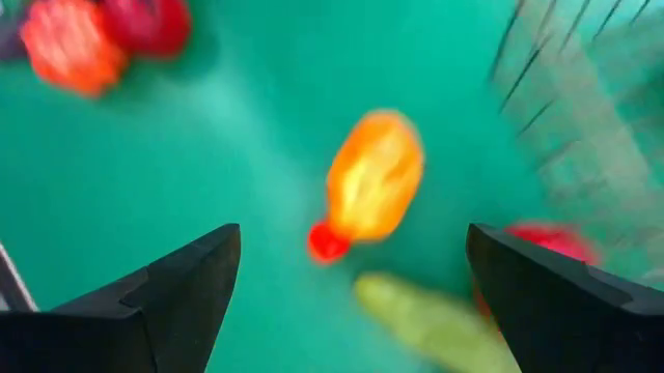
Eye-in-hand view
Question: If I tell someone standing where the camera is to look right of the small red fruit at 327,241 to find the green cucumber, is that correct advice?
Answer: yes

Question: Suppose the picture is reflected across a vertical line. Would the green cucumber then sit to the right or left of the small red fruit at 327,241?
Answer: left

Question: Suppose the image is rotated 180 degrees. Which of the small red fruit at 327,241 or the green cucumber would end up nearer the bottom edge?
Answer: the small red fruit

